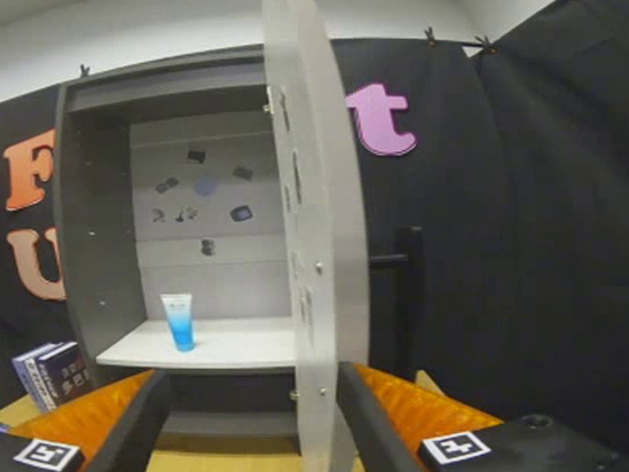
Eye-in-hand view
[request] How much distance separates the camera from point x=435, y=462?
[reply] about 7.2 cm
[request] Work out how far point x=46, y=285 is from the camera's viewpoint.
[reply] about 80.9 cm
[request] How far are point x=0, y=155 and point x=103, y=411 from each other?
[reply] about 115.9 cm
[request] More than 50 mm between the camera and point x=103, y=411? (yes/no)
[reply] yes
